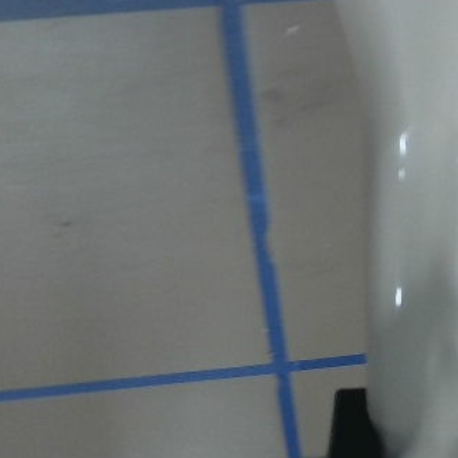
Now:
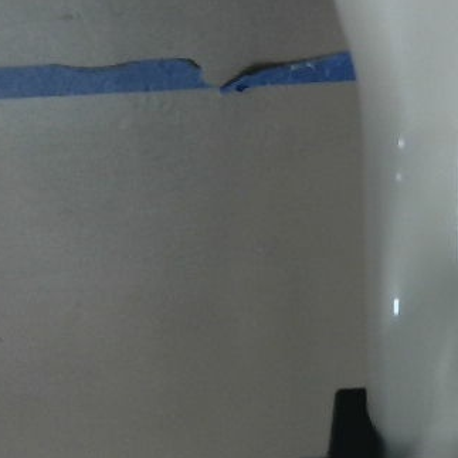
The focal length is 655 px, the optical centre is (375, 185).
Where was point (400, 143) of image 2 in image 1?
moved
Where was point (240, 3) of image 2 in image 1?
out of view
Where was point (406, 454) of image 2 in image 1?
moved
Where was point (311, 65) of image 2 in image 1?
out of view
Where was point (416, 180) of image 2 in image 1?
moved
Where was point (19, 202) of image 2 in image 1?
hidden
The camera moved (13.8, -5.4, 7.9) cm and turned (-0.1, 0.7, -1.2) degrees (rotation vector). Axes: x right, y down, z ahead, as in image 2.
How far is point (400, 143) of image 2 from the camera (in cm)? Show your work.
In image 1: it moved, so can't triangulate
Depth: about 11.6 cm
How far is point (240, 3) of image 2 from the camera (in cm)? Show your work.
In image 1: out of view, so can't triangulate
Depth: about 17.6 cm
